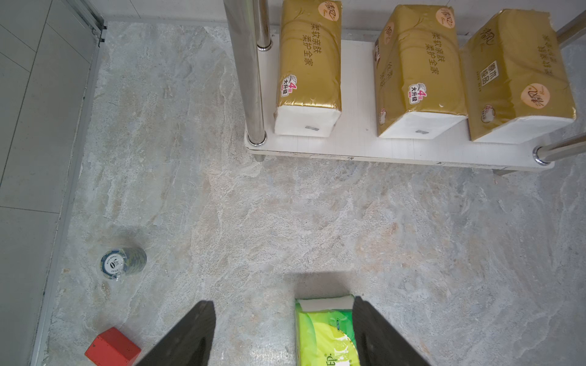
Q: how far to the small taped roll at pixel (122,263) from the fingertips
A rough figure will do.
A: Close to 303 mm.
